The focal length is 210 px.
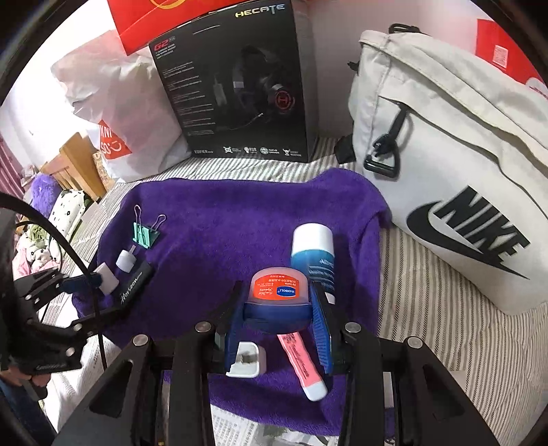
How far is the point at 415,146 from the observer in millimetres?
131

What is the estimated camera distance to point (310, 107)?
24.0 cm

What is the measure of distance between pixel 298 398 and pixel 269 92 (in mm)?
309

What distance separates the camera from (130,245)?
241mm

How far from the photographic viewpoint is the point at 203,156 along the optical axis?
33.7 centimetres

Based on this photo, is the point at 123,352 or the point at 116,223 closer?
the point at 123,352

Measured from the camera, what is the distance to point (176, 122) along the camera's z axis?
290mm

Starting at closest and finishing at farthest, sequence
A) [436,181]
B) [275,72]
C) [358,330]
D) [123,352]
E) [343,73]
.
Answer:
[123,352] → [358,330] → [436,181] → [275,72] → [343,73]

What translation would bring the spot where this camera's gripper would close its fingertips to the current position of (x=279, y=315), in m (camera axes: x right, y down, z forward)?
(0.000, 0.005, -0.027)

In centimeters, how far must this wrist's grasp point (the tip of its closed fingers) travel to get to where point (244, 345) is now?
5.0

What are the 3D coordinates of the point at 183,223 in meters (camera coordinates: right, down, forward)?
(-0.121, -0.013, 0.249)

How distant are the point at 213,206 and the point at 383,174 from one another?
19.0 centimetres

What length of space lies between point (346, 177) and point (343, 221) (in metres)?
0.046

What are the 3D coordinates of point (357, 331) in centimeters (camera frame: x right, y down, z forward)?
(3.2, 3.9, 7.3)

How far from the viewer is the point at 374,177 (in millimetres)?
181

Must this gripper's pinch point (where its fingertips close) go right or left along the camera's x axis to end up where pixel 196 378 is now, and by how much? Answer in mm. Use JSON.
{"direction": "left", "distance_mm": 27}

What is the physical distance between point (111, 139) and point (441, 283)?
0.471 m

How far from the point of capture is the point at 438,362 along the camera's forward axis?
4.9 centimetres

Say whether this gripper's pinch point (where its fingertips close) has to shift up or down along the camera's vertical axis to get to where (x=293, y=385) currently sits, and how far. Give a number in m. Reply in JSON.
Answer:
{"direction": "down", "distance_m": 0.081}

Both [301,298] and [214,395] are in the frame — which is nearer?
[301,298]

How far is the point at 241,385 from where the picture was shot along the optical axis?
0.136 metres

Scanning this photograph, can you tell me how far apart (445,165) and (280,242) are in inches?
6.62

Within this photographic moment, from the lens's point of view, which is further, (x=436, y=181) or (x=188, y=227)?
(x=188, y=227)

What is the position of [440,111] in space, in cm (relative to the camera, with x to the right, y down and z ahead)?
(12.6, -9.5, 10.6)

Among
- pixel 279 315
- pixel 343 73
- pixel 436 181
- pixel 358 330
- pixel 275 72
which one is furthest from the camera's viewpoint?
pixel 343 73

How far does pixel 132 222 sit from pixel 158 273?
108 millimetres

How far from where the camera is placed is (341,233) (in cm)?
19.8
